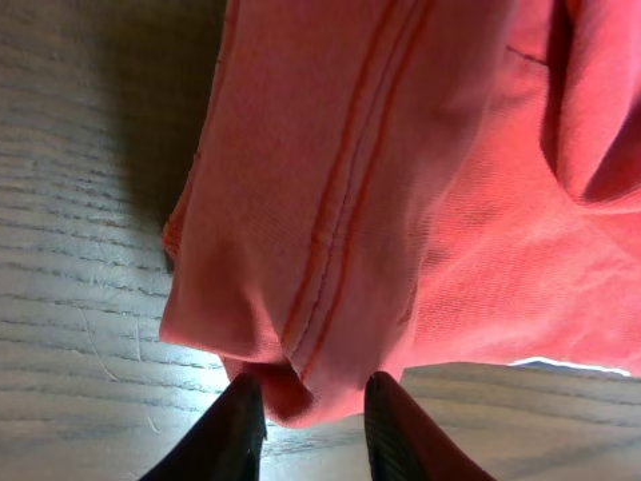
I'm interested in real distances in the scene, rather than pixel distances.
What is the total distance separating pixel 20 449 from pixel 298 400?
9.4cm

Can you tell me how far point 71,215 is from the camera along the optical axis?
10.6cm

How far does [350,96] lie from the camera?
0.082 metres

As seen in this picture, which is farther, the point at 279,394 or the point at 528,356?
the point at 528,356

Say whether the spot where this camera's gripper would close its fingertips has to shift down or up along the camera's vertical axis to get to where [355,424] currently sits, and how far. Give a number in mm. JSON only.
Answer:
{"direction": "down", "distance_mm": 30}

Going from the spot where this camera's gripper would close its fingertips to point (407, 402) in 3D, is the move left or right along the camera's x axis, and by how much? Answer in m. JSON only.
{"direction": "right", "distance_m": 0.018}

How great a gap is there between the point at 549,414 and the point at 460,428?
0.128 feet

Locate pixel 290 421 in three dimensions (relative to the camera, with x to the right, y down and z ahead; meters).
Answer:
(-0.007, 0.040, 0.094)

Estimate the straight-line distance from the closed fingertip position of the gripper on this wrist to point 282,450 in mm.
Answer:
66

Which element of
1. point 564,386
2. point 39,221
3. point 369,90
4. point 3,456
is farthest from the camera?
point 564,386

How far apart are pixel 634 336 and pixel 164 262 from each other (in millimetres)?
152

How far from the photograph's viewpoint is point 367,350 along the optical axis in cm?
9.2

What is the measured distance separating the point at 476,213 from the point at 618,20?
5.1 cm

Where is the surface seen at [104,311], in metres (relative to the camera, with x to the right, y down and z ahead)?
(-0.059, 0.019, 0.117)

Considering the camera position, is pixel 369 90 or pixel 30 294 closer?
pixel 369 90

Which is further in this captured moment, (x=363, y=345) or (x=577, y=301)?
(x=577, y=301)

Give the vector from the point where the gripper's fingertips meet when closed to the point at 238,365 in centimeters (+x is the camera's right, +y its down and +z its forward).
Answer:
(-1.7, -0.5, 0.6)

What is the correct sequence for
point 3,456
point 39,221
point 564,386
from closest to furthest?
1. point 39,221
2. point 3,456
3. point 564,386

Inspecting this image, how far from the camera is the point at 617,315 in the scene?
0.465 ft

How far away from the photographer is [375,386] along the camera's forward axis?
84mm

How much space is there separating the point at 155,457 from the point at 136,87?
112 millimetres

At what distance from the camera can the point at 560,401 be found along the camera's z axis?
0.557ft

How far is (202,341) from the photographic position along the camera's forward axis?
0.313ft

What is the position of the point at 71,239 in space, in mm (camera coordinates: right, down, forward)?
(-63, 0, 108)

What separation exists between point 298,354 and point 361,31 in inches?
2.49

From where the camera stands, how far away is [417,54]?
0.083 m

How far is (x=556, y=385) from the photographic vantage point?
0.166 meters
